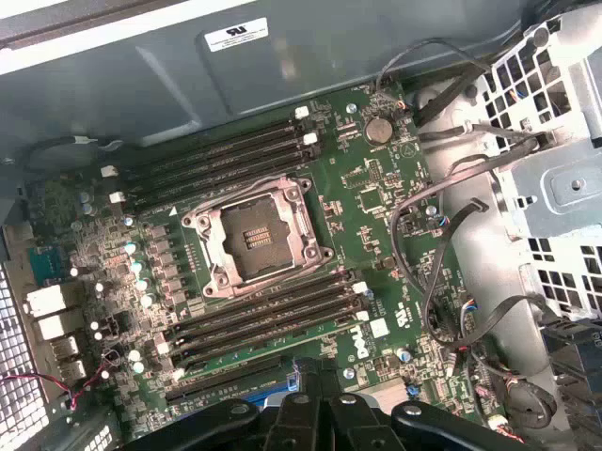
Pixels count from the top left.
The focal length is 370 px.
- point-to-point distance the socket located at (256, 236)–point (398, 173) (cm): 12.0
- point (112, 294) to point (446, 274) straight line (cm): 25.9
- measured depth of point (446, 274) (cm): 28.6
- the socket located at (256, 236) camera distance (cm): 28.7
- farther one between point (398, 173) and point (423, 423): point (398, 173)
- camera-to-point (293, 162) distance (cm): 28.9
- viewer distance to point (112, 294) (cm): 28.5
